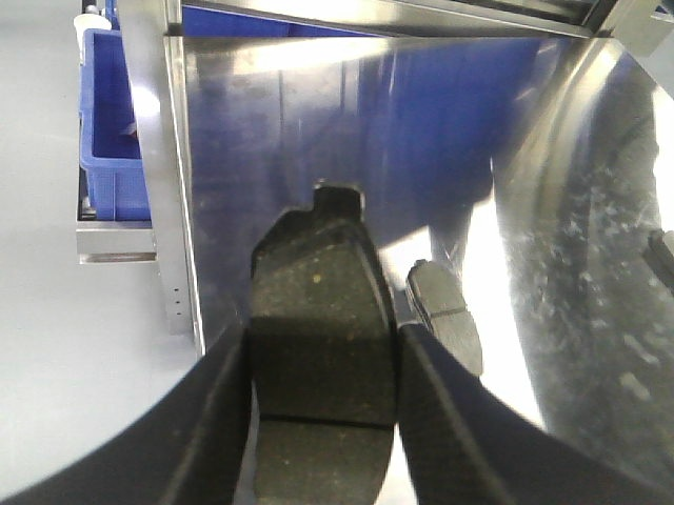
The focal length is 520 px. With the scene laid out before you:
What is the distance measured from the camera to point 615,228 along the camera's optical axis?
49.3cm

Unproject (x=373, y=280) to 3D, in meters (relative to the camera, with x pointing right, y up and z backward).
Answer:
(0.010, -0.011, -0.112)

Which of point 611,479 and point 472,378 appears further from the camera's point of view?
point 472,378

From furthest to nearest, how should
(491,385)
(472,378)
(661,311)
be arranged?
1. (661,311)
2. (491,385)
3. (472,378)

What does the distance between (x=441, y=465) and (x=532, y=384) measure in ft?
1.095

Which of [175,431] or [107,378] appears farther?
[107,378]

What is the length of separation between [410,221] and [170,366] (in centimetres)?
85.6

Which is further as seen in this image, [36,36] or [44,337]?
[36,36]

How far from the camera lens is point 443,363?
97 millimetres

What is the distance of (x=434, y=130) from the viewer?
537 mm

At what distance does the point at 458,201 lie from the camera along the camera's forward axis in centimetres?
47.9

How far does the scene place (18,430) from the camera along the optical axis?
39.82 inches

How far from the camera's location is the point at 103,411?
1.060 metres

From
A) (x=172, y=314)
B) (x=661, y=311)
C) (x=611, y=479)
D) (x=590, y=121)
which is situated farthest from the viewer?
(x=172, y=314)

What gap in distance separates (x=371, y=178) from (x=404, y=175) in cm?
3.5

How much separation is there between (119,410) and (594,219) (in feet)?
3.152

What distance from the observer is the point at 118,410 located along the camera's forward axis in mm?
1067

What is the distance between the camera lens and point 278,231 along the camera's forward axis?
0.393ft

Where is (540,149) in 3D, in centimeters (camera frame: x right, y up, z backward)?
(22.6, 8.5, -54.8)

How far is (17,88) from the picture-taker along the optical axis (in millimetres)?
1556

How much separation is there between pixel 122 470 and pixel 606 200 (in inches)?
21.50

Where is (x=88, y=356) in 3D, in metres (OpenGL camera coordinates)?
(-0.505, -0.269, -1.122)

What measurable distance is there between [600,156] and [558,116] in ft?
0.220
